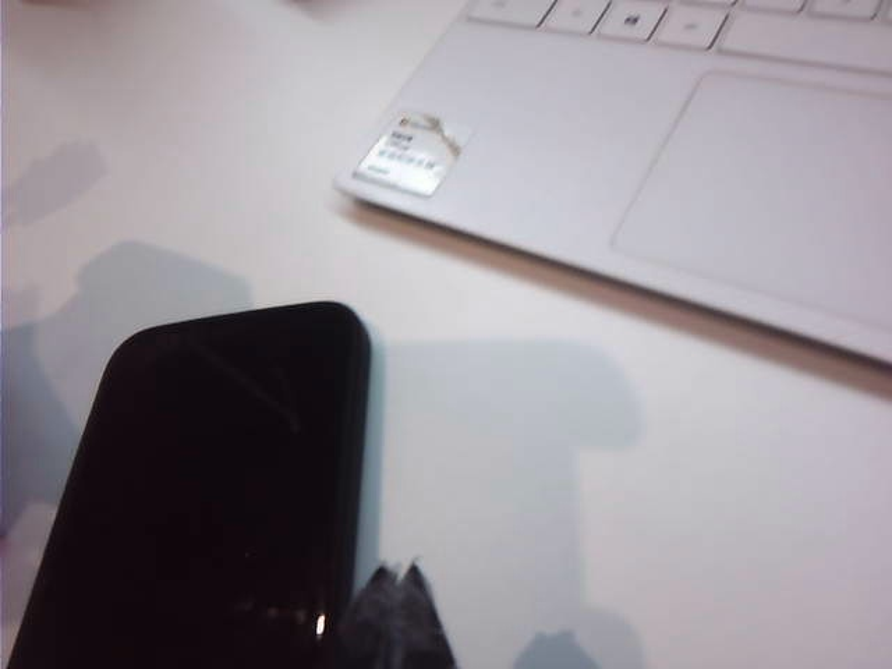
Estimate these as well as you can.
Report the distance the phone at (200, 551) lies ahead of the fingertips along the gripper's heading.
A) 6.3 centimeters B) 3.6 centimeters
B
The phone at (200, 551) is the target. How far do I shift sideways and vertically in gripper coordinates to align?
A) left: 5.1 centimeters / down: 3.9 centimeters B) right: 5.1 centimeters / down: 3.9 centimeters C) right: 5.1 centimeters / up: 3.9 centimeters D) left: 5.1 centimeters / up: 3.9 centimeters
A
